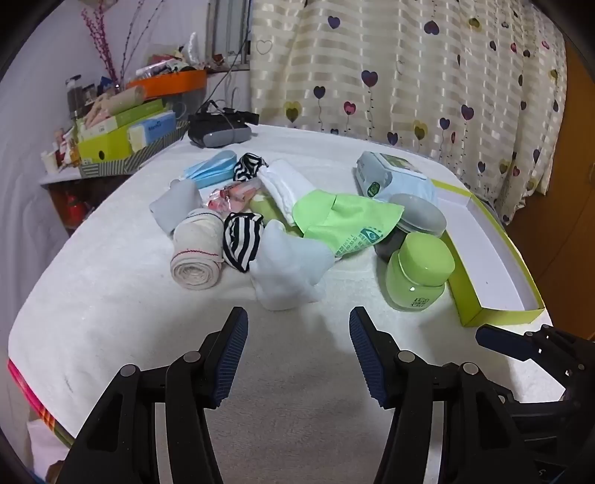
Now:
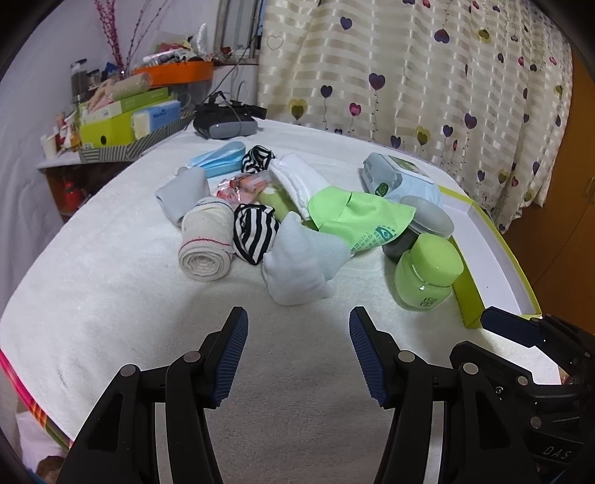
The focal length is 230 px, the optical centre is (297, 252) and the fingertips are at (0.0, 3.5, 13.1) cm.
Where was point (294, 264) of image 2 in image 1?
[277, 272]
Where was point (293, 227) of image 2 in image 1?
[276, 234]
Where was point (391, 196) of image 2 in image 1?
[381, 195]
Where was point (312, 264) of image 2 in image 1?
[294, 270]
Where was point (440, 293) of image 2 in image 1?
[431, 293]
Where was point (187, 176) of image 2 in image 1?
[178, 188]
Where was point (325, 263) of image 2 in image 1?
[308, 268]
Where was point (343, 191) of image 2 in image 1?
[328, 194]
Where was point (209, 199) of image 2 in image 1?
[198, 210]
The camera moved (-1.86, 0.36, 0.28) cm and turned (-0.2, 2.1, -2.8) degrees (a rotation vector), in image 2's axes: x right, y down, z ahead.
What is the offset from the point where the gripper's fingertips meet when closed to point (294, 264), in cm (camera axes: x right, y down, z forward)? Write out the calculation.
Match in image 1: (277, 272)
Lens distortion: small
Without the rotation = (277, 272) rotated by (0.2, -2.1, 2.8) degrees = (268, 270)
Disparity in x = 268 − 294 = -26 px
Pixels from centre = 268 − 297 = -29 px
Depth = (focal length × move right − pixels from centre × move ahead) / disparity = (230 × (-1.86) − (-29) × 0.28) / (-26) = (-427.8 − (-8.12)) / (-26) = -419.68 / (-26) = 16.1 cm
Right of the camera = (x − centre x) × depth / focal length = (294 − 297) × 16.1 / 230 = -0.2 cm
Down from the camera = (y − centre y) × depth / focal length = (264 − 252) × 16.1 / 230 = 0.8 cm
Offset = (right, down, depth) − fingertips = (-0.2, 0.8, 16.1) − (0.0, 3.5, 13.1) = (-0.2, -2.7, 3.0) cm
Would closing now pinch that exact spot? no
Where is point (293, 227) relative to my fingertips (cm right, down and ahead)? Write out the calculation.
Match in image 1: (276, 234)
Lens distortion: small
Without the rotation = (276, 234) rotated by (0.2, -2.1, 2.8) degrees = (268, 232)
Disparity in x = 268 − 293 = -25 px
Pixels from centre = 268 − 297 = -29 px
Depth = (focal length × move right − pixels from centre × move ahead) / disparity = (230 × (-1.86) − (-29) × 0.28) / (-25) = (-427.8 − (-8.12)) / (-25) = -419.68 / (-25) = 16.8 cm
Right of the camera = (x − centre x) × depth / focal length = (293 − 297) × 16.8 / 230 = -0.3 cm
Down from the camera = (y − centre y) × depth / focal length = (227 − 252) × 16.8 / 230 = -1.8 cm
Offset = (right, down, depth) − fingertips = (-0.3, -1.8, 16.8) − (0.0, 3.5, 13.1) = (-0.3, -5.3, 3.7) cm
Would closing now pinch that exact spot? no
